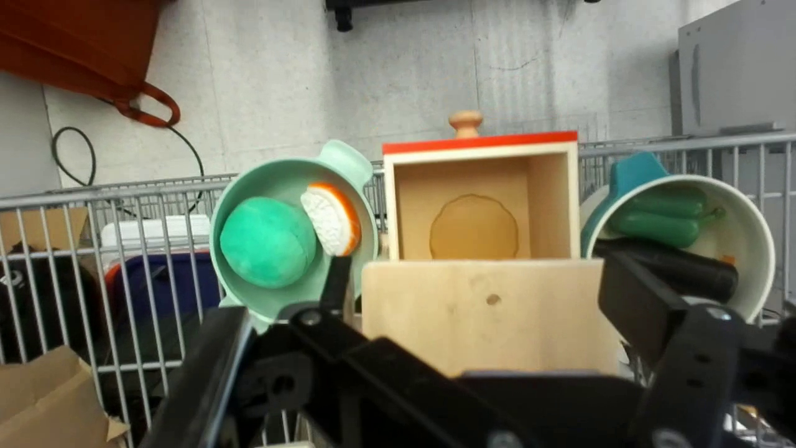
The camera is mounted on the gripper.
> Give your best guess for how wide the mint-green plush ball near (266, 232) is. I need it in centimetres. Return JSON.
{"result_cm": 6.5}
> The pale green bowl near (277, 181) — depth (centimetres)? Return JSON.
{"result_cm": 33.4}
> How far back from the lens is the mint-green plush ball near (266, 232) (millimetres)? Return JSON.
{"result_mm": 303}
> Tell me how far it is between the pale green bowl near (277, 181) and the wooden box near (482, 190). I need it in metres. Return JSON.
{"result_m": 0.152}
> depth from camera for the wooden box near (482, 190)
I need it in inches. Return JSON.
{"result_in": 13.5}
